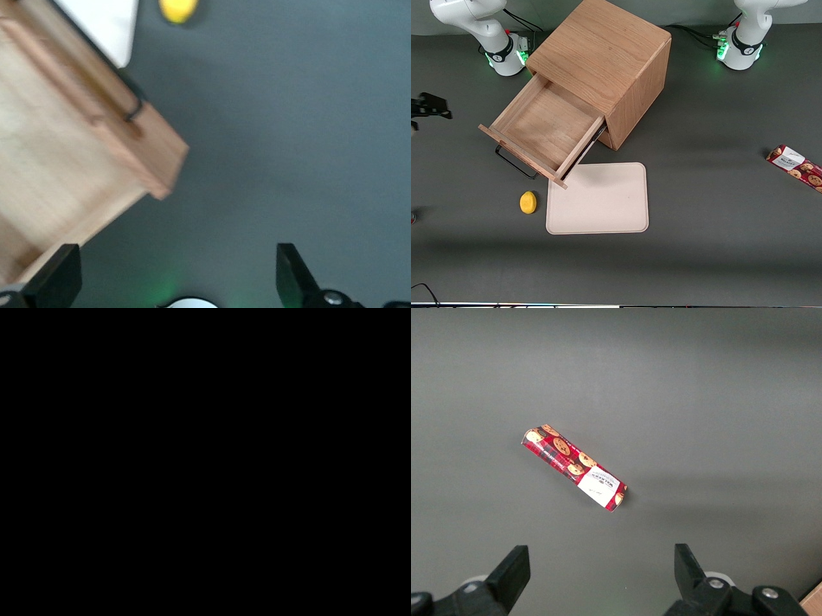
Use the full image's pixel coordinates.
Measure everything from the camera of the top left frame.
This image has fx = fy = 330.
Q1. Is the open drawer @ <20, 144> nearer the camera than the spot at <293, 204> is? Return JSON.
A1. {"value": true}

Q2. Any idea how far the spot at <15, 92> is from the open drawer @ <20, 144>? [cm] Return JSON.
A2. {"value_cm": 6.4}

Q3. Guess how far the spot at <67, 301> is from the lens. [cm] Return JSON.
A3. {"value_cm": 13.2}

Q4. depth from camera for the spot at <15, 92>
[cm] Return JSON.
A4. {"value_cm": 36.7}

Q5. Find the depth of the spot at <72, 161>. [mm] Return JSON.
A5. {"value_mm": 390}

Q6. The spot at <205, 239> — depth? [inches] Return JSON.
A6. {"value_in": 27.4}

